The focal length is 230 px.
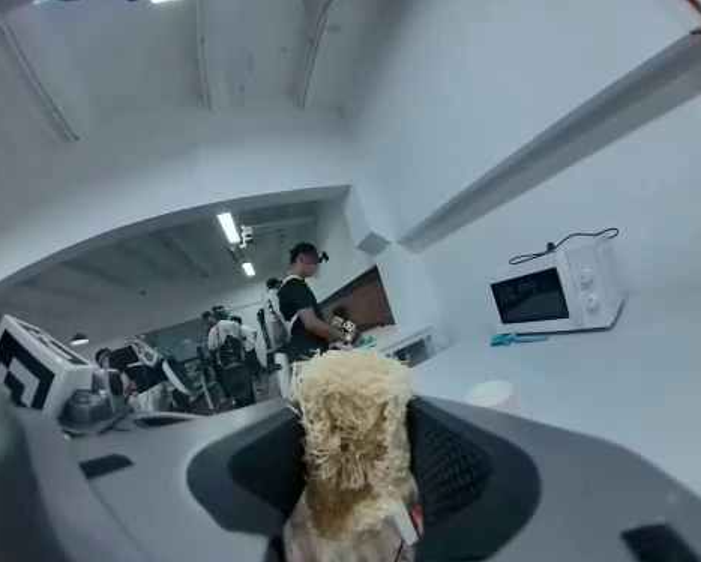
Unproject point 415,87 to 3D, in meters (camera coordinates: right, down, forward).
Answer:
(0.409, -1.272, 1.186)

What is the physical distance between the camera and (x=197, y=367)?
3687 millimetres

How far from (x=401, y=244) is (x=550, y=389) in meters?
1.621

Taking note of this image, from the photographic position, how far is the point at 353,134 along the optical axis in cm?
201.2

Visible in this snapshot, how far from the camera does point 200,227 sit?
3.589m

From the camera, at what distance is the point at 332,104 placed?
200.6 cm

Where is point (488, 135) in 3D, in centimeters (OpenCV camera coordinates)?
(67.0, -71.7, 88.7)

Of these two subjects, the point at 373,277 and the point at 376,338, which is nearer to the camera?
the point at 376,338

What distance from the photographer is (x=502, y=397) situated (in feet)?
0.904

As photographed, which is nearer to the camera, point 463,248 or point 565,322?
point 565,322

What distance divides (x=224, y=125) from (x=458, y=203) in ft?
6.741

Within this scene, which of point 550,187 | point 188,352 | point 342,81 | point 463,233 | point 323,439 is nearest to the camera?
point 323,439

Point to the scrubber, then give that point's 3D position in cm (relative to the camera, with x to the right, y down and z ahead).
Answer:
(350,442), at (-0.1, 7.3, 9.0)

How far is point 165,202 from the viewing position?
1.388 metres

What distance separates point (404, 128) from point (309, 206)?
2534 millimetres

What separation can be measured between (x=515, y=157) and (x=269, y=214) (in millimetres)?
3592

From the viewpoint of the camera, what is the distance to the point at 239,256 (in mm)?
4380

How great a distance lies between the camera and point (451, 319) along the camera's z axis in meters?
1.646
